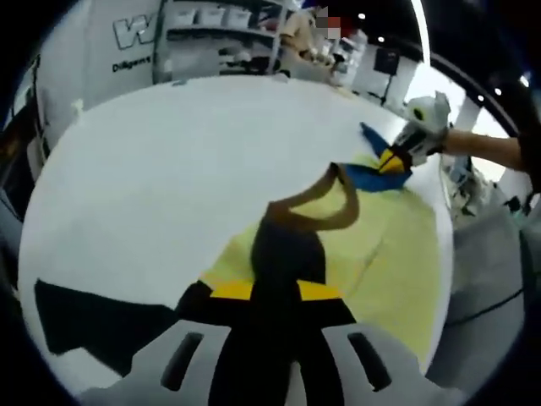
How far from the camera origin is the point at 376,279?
0.492ft

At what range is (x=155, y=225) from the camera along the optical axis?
0.150 metres

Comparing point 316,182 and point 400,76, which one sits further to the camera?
point 400,76

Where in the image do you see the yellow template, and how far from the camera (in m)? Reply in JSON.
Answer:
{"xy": [380, 255], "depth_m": 0.173}

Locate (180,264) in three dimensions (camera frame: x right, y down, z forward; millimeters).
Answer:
(-80, 52, 132)

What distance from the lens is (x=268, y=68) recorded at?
198.1cm

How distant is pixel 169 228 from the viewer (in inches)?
5.98

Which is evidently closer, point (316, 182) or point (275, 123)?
point (316, 182)

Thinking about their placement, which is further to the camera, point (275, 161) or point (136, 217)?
point (275, 161)

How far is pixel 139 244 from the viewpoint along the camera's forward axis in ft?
0.433

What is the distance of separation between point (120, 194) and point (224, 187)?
0.455 feet

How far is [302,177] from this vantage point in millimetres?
246

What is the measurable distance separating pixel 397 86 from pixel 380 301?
5878 mm

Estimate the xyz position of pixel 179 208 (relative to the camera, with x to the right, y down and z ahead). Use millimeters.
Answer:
(-99, 6, 171)

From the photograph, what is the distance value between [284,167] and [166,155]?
0.587ft

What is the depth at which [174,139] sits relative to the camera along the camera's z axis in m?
0.261

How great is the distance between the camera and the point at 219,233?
0.162 metres

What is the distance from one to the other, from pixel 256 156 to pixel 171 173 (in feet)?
0.408
